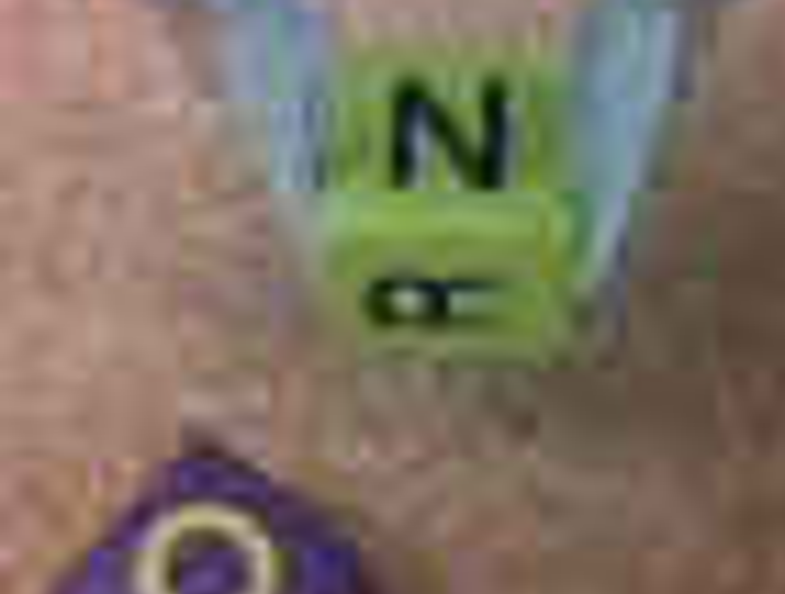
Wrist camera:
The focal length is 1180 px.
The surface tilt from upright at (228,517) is 88°.
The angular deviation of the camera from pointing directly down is 31°.
